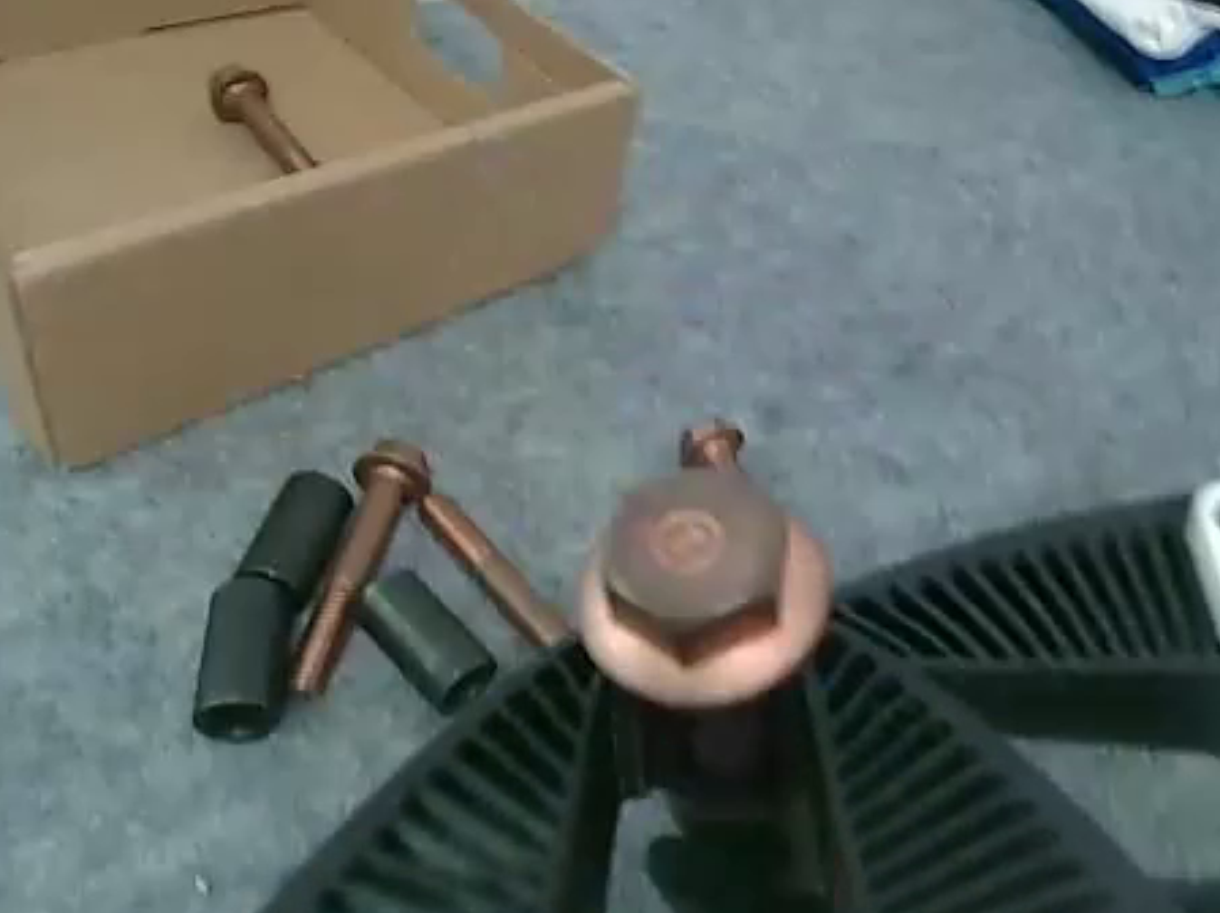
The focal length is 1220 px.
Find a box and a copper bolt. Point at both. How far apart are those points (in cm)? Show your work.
Box: at (129, 273), depth ≈ 28.6 cm
Copper bolt: at (395, 476), depth ≈ 32.5 cm
Offset in the image plane ≈ 6.9 cm
Depth offset = 32.5 − 28.6 = 3.9 cm
Distance = √(offset in the image plane² + depth offset²) = √(6.9² + 3.9²) = 7.9 cm
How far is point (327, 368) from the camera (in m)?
0.361
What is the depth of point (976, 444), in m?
0.414
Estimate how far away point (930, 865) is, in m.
0.085
